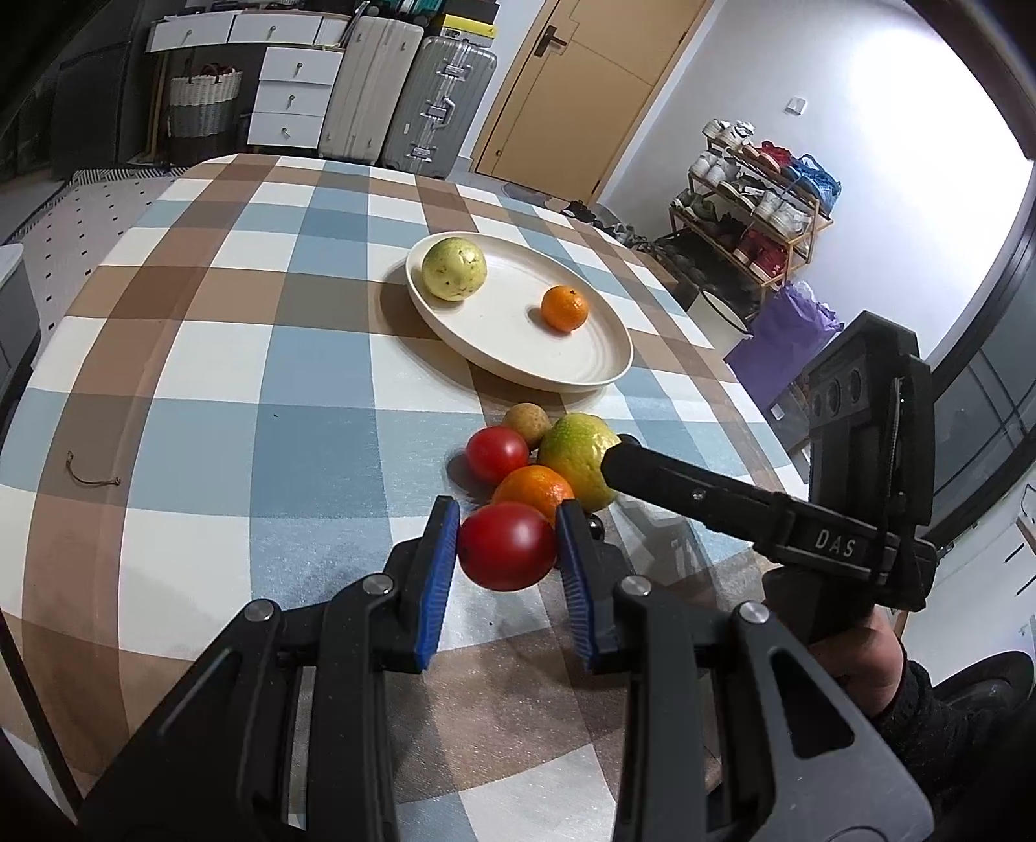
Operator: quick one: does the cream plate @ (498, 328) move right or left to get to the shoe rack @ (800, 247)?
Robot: Right
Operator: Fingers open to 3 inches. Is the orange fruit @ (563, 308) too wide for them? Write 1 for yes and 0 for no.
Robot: 0
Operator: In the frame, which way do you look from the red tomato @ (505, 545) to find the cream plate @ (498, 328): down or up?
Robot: Up
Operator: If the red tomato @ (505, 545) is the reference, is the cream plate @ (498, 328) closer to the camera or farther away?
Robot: Farther
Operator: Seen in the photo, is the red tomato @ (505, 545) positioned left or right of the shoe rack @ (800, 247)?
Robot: Left
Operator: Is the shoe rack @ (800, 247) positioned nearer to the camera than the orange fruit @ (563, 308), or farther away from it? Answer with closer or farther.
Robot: Farther
